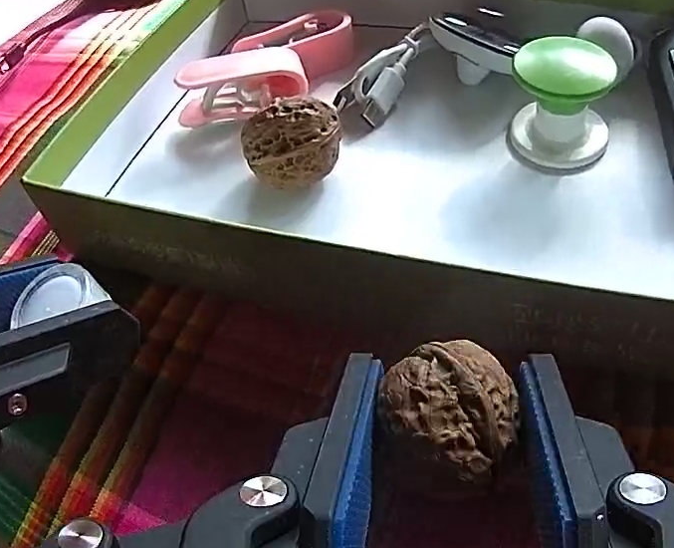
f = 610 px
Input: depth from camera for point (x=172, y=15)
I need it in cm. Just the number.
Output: 22.5
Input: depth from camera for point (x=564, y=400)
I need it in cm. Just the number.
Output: 9.8
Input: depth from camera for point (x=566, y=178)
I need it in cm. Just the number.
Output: 18.2
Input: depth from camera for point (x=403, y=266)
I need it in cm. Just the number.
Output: 13.3
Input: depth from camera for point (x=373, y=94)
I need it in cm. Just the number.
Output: 20.8
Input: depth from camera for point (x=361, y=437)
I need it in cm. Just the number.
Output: 9.7
